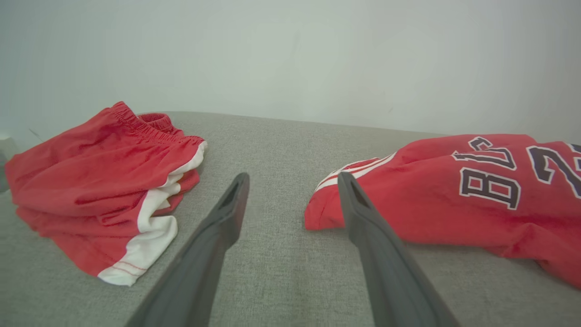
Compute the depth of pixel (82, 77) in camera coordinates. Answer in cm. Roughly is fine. around 54 centimeters
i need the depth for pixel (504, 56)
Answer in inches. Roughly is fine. around 20 inches
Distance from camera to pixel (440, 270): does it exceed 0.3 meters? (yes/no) no
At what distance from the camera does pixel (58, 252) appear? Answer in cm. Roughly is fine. around 17 centimeters
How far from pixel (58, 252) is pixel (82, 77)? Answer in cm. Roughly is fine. around 59 centimeters
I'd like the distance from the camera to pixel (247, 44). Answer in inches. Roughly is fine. around 20 inches
